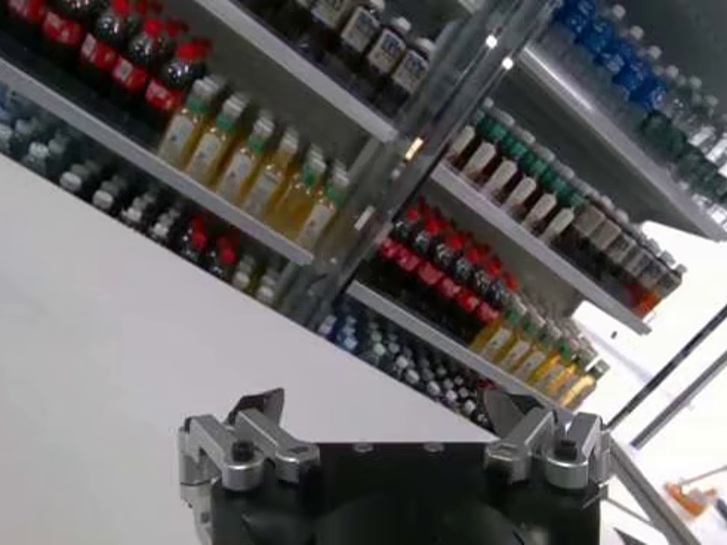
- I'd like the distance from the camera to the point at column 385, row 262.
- Roughly 125.5 centimeters.
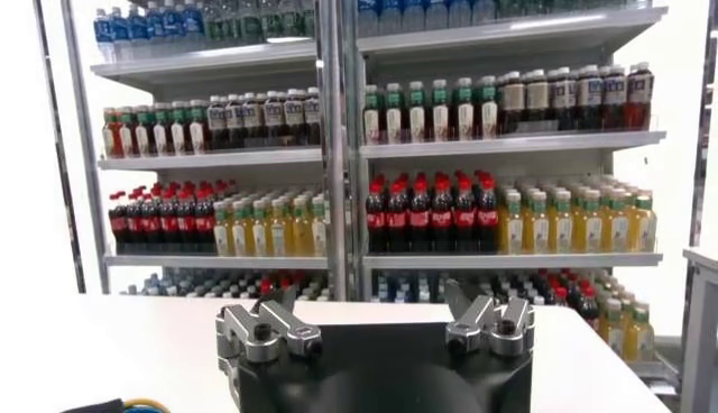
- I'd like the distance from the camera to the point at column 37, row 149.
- Roughly 215.4 centimeters.
